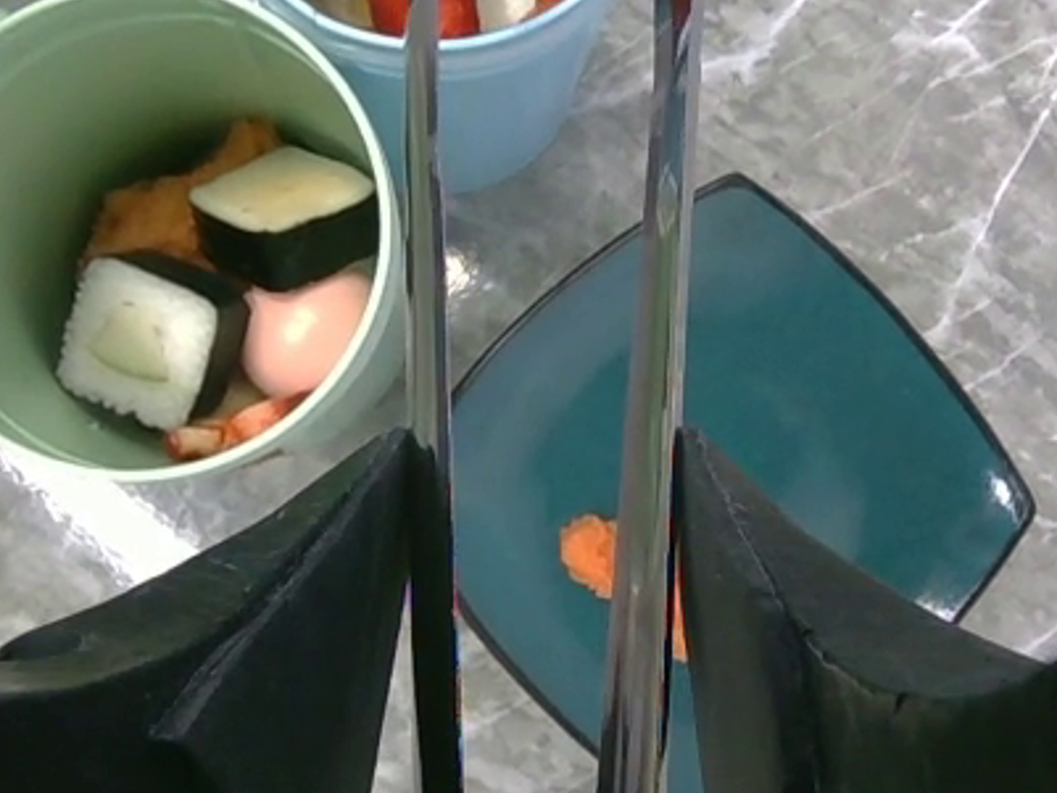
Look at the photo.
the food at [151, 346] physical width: 5 cm
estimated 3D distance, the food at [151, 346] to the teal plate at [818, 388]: 22 cm
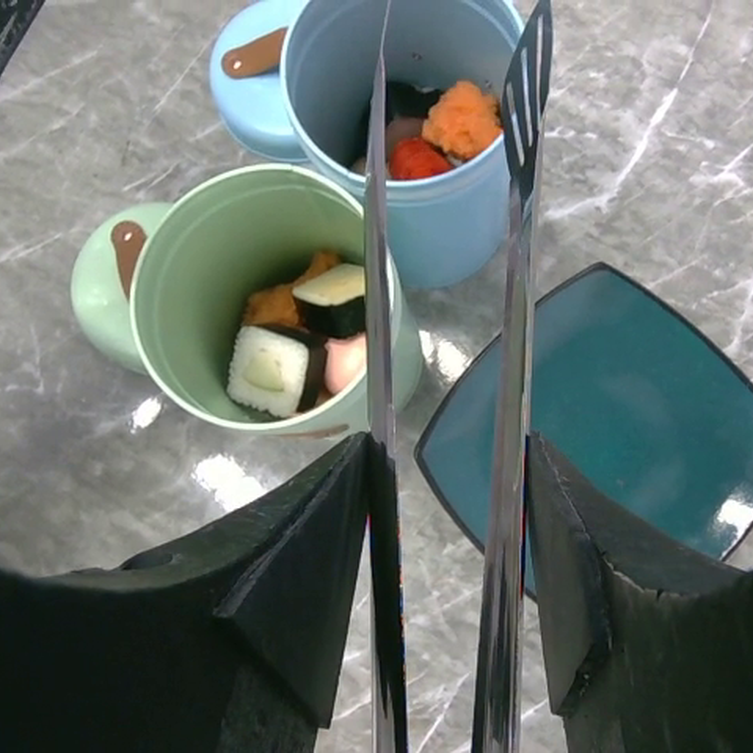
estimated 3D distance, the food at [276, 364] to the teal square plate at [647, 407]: 22 cm
